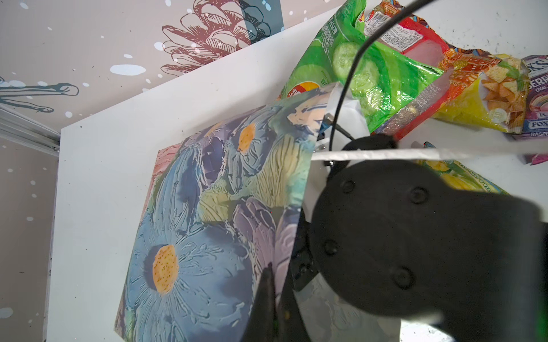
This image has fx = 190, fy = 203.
the spot at <164, 186> farther than the spot at <202, 307> by:
2.5 in
closest to lens, the spot at <396, 209> or the spot at <255, 186>:
the spot at <396, 209>
measured depth of the spot at <175, 66>:
18.0 in
distance between the spot at <263, 291> and the spot at <175, 66>:
20.4 in
